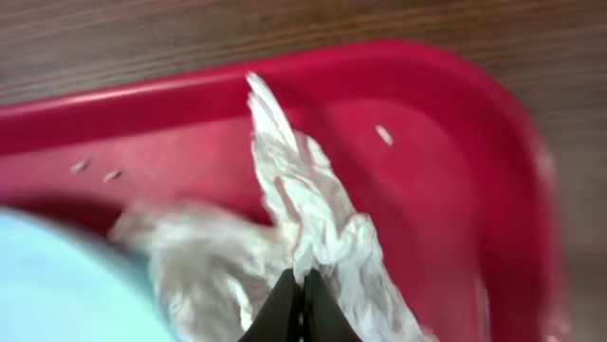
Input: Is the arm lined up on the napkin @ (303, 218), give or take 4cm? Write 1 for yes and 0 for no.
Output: 1
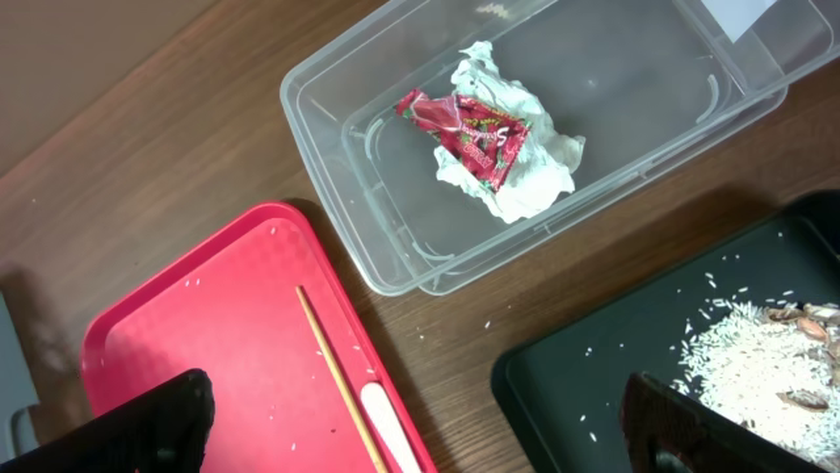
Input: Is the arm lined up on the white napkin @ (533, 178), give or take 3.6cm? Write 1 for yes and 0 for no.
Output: 0
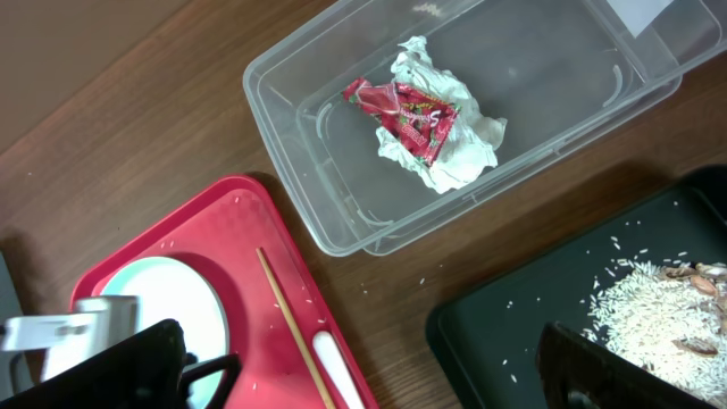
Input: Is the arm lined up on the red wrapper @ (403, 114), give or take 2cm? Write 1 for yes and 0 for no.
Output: 0
